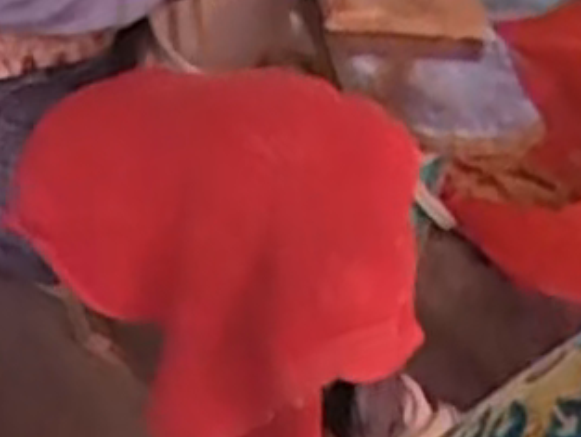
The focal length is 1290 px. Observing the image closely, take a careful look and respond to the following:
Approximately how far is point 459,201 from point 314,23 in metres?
0.28

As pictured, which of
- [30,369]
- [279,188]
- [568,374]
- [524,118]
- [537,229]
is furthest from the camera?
[537,229]

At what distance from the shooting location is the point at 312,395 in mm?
820

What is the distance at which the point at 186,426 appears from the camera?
0.88m

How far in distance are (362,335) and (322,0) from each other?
1.551ft

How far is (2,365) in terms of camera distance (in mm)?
1224

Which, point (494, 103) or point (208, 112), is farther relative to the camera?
point (494, 103)

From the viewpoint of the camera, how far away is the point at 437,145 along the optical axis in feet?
3.46

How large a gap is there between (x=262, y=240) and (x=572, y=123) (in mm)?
849

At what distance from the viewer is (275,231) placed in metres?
0.80

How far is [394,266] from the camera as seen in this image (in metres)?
0.89

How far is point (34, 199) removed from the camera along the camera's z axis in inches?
33.25

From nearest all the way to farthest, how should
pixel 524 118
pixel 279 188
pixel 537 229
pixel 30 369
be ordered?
1. pixel 279 188
2. pixel 524 118
3. pixel 30 369
4. pixel 537 229

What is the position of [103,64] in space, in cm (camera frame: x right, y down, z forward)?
(-15.4, -12.7, 105.6)

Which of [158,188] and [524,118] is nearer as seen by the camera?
[158,188]

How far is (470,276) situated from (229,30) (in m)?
0.36

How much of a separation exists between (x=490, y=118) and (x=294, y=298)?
0.33 meters

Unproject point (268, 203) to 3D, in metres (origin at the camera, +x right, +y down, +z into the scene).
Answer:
(-0.014, -0.009, 0.799)

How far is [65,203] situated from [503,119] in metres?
0.40

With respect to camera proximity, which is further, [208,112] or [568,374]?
[208,112]

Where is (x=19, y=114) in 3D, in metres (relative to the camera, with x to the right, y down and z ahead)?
(-0.197, -0.076, 0.931)

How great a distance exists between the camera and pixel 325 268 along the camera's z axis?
816 mm

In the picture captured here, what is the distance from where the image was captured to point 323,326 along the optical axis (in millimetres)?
812
